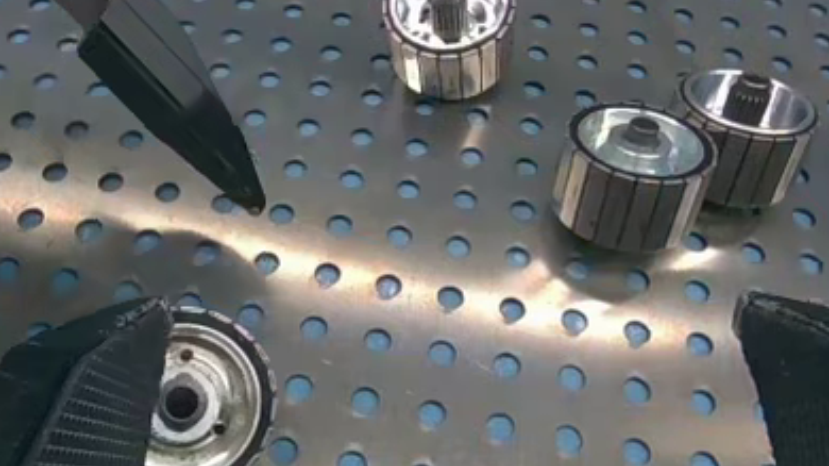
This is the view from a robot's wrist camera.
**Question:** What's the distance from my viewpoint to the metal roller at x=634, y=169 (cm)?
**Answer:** About 20.2cm.

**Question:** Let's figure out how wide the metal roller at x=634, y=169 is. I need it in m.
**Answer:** 0.034m

